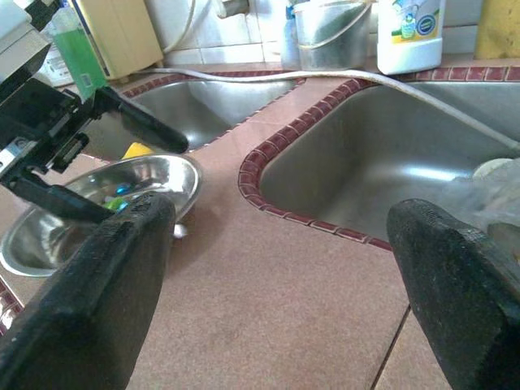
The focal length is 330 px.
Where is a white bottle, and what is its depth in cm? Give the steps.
Location: (410, 23)
Opposite edges: (378, 37), (441, 37)
Span in pixels = 441 - 378 = 63 px
Actual span: about 7.5 cm
Distance from the camera = focal length * actual span / span in pixels = 330 * 7.5 / 63 = 39.3 cm
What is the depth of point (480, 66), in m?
0.400
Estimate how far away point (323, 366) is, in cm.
14.5
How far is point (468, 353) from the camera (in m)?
0.063
